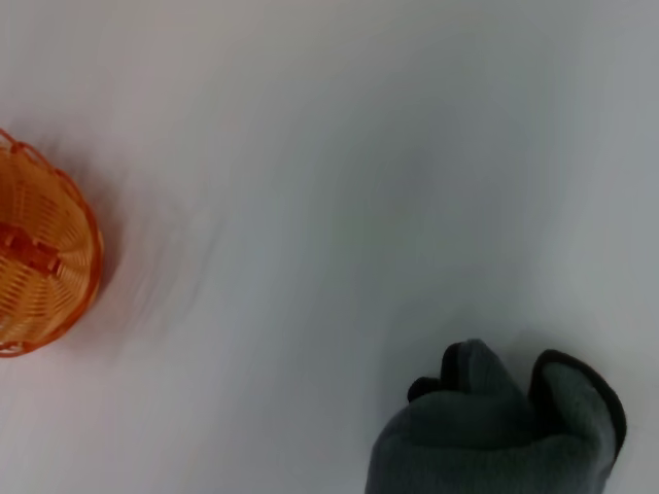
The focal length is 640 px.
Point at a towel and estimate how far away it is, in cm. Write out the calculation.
Position in the image: (506, 432)
Edges: (394, 416), (624, 416)
Apparent size = 624 - 394 = 230 px
Real size ≈ 9.4 cm
Distance from the camera = focal length × real size / apparent size = 640 × 9.4 / 230 = 26.2 cm
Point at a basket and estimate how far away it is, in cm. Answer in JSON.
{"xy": [41, 261], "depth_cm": 30.6}
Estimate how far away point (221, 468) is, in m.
0.323
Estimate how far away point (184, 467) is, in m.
0.326
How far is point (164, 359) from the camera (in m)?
0.329
